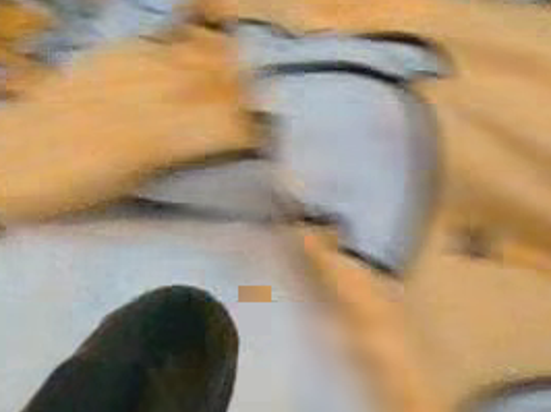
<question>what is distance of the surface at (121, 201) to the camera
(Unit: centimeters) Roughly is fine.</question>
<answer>The depth is 43 centimeters.</answer>
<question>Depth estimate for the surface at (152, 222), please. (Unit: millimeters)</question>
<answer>430 millimeters.</answer>
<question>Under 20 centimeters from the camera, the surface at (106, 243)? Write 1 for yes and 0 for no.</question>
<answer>0</answer>
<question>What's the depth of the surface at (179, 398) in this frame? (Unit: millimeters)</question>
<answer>It's 87 millimeters away.</answer>
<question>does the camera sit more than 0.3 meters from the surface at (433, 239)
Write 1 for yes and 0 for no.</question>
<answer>1</answer>
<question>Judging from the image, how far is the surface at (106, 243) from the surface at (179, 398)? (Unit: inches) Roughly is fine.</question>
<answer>They're about 13 inches apart.</answer>
